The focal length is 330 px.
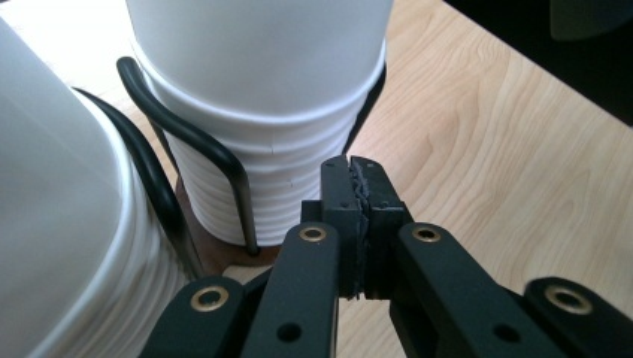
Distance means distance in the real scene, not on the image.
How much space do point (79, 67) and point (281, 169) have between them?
0.242 meters

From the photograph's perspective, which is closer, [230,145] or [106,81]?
[230,145]

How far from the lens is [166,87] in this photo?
3.84 inches

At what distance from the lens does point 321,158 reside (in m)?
0.134

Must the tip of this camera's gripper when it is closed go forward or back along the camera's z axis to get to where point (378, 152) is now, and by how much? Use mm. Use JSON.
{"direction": "forward", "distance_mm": 163}

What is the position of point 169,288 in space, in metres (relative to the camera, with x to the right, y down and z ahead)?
(-0.057, 0.043, 0.126)

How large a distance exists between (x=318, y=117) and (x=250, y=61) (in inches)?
1.18

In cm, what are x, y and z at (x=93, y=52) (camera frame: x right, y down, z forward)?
(-18.8, -10.7, 27.1)

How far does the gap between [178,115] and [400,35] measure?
0.321m

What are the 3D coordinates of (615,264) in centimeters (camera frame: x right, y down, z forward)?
(24.5, 7.0, 26.4)

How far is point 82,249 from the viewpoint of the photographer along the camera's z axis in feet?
0.228

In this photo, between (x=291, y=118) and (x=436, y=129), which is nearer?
(x=291, y=118)

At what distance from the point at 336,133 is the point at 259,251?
4.67 inches

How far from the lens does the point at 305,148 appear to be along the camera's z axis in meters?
0.111

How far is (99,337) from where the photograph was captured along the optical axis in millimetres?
86

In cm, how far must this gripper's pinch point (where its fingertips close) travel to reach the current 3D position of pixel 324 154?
2.5

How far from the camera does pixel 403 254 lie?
69 millimetres

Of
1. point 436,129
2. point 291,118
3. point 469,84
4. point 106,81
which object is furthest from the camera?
point 469,84

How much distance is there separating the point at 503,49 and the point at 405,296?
40.8cm

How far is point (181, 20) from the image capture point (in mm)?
77

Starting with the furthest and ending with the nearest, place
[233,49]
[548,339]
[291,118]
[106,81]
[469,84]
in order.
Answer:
[469,84]
[106,81]
[291,118]
[233,49]
[548,339]

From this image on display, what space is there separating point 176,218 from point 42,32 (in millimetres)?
289

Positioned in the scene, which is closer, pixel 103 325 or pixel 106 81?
pixel 103 325

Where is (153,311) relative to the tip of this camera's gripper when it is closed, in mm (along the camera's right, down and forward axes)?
(-68, 45, 4)

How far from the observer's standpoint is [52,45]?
0.267 meters

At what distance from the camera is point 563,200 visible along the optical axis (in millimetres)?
286

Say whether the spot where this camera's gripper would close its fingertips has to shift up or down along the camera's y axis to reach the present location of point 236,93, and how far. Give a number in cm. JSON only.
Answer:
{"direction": "up", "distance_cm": 2.6}
